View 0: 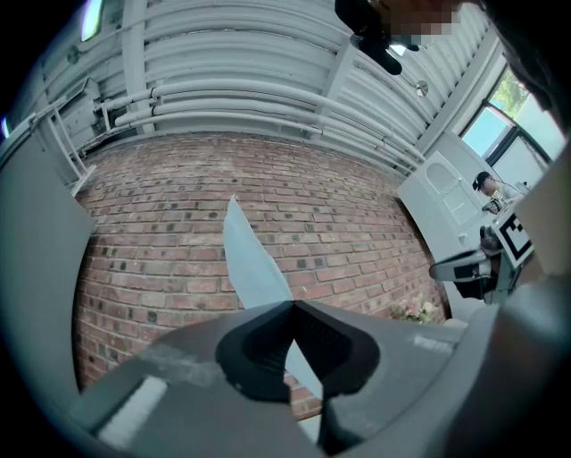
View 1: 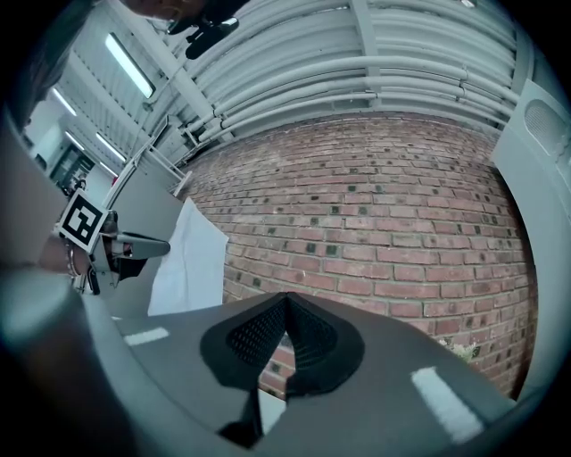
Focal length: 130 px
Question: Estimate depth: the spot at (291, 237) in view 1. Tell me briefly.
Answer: I'd estimate 55.8 cm.

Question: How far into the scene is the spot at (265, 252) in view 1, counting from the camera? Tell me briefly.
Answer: The camera is 57.0 cm from the spot at (265, 252) in view 1.

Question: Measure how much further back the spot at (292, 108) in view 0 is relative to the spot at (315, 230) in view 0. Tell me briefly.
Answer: Estimated 25.9 cm.

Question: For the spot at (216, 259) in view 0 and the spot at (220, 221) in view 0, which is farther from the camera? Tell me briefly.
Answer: The spot at (220, 221) in view 0 lies farther out.

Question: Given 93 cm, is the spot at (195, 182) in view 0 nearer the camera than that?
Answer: Yes.

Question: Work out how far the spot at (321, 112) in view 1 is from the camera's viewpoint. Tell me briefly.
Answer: 102.0 cm or so.

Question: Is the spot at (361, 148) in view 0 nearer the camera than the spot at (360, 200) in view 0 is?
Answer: No.

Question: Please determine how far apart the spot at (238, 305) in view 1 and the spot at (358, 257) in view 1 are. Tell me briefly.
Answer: They're about 44.7 cm apart.

